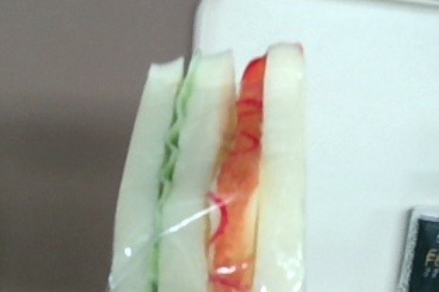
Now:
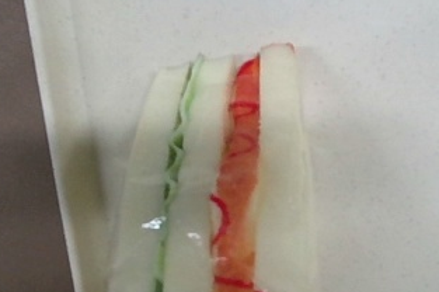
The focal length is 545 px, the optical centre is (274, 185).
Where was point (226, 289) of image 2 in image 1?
moved
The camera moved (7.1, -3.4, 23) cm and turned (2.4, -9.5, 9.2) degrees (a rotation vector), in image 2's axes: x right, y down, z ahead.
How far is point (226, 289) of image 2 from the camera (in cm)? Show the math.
In image 1: it moved, so can't triangulate
Estimated depth ≈ 12.5 cm
